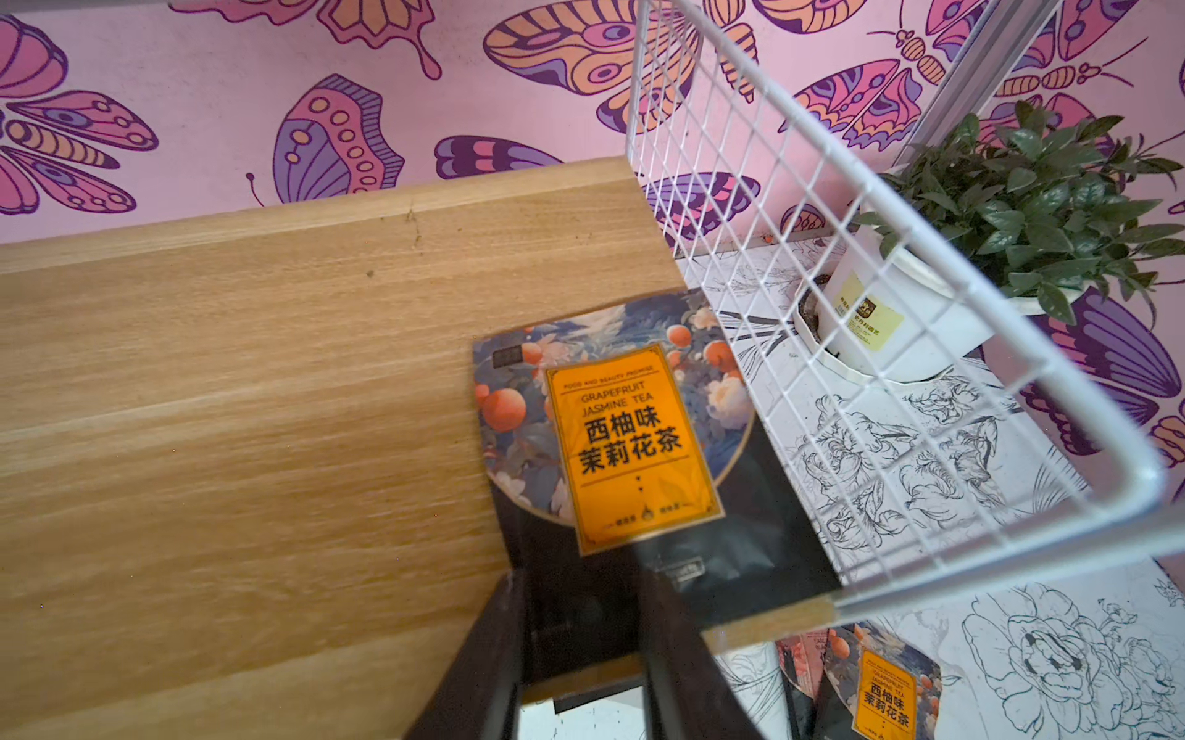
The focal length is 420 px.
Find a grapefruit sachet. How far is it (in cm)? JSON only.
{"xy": [631, 441], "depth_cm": 11.1}
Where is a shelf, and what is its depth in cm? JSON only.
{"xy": [256, 385], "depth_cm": 13.4}
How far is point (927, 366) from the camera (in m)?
0.395
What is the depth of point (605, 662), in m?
0.087
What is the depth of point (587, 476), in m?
0.107
